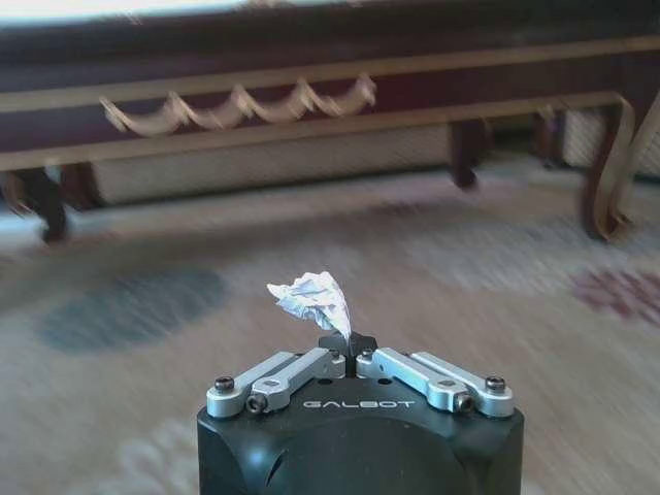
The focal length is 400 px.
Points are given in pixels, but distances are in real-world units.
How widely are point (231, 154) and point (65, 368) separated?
1.367 m

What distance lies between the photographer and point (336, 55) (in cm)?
68.6

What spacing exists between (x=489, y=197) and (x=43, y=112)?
1267 millimetres

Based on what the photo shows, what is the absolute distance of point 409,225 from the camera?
117.3cm

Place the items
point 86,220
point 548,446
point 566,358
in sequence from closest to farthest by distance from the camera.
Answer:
point 548,446 → point 566,358 → point 86,220

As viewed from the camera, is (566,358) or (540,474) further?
(566,358)

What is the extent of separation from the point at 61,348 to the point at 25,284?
0.451 meters

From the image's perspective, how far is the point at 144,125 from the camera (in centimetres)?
68.4

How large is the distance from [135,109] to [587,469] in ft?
2.546

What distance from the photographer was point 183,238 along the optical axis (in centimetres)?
127.7

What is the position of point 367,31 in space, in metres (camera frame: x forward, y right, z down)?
(0.676, 0.071, -0.369)

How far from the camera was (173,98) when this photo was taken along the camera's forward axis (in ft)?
2.217

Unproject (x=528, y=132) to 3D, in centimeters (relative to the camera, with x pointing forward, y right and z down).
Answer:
(237.3, 120.3, -69.7)

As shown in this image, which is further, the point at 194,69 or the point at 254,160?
the point at 254,160

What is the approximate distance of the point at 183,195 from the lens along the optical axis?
6.135ft

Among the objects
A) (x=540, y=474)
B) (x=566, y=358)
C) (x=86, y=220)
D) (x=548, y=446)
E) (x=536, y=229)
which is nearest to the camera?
(x=540, y=474)

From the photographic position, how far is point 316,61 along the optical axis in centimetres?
68.6

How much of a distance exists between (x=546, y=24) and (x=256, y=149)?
133.8 centimetres

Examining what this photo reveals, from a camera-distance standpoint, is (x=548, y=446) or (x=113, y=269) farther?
(x=113, y=269)

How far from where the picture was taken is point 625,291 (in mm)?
683

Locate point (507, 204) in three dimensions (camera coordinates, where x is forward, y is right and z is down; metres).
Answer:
(1.281, 0.582, -0.145)

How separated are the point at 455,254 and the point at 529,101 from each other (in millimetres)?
346

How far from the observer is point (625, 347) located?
21.23 inches
